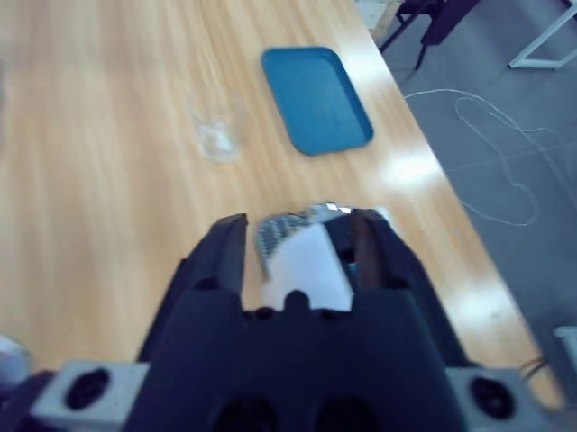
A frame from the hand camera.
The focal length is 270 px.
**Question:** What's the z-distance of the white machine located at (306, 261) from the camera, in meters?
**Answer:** 0.198 m.

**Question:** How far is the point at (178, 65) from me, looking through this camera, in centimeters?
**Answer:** 46.1 cm.

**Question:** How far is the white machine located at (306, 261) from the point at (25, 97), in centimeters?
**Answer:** 49.8 cm.

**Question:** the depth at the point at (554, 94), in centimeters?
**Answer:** 226.9 cm.

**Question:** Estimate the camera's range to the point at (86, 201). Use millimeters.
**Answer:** 358 mm.

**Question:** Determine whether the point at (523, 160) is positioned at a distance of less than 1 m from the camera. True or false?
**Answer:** False.

